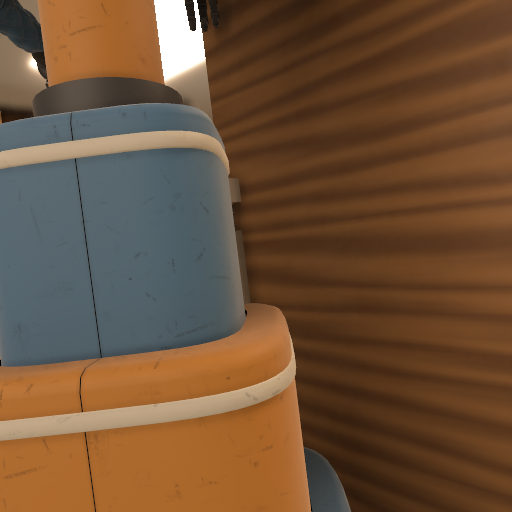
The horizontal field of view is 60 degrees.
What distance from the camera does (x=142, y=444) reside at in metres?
0.270

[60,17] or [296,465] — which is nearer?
[296,465]

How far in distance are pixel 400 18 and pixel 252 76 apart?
12.60 inches

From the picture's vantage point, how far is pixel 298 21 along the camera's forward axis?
793mm

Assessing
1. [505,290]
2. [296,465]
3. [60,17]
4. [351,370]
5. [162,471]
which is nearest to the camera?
[162,471]

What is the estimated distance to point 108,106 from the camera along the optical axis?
337 mm

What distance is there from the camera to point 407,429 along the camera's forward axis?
28.40 inches

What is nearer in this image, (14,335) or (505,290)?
(14,335)

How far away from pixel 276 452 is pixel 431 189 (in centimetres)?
49.1

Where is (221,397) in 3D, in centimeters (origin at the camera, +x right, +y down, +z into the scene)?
(-2.1, 8.6, 27.1)

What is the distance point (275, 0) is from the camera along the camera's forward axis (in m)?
0.826

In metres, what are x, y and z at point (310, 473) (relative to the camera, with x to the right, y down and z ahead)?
(0.058, 0.233, 0.475)

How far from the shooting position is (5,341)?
0.319 metres

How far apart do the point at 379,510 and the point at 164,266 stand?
70.0 cm

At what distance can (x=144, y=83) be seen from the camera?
13.79 inches

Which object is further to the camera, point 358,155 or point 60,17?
point 358,155

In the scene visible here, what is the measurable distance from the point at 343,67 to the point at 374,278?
1.160ft

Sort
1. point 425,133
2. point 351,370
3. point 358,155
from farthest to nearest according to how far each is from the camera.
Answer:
point 351,370, point 358,155, point 425,133

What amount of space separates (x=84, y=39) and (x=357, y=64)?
0.495m

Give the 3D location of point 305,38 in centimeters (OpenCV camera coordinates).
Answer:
(8.8, -38.5, 78.6)

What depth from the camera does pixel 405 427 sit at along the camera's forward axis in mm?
724

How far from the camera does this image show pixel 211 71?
97.8 cm

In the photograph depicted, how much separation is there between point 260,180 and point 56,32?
1.887ft
